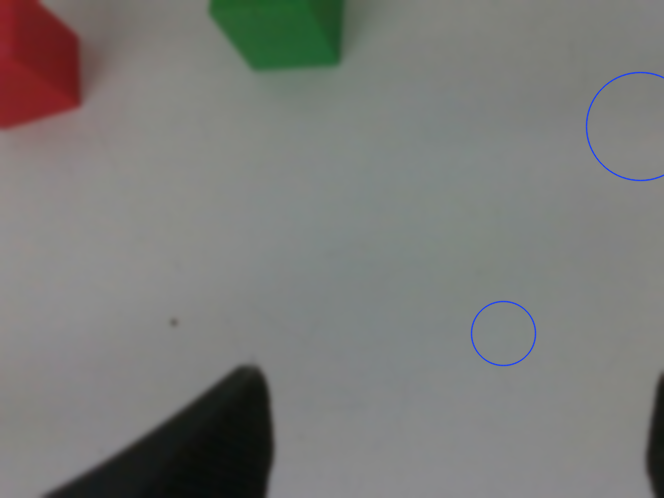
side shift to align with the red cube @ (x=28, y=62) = 22 centimeters left
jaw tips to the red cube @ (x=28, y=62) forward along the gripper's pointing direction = 24 centimeters
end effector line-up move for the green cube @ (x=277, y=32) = 8 centimeters left; 7 centimeters up
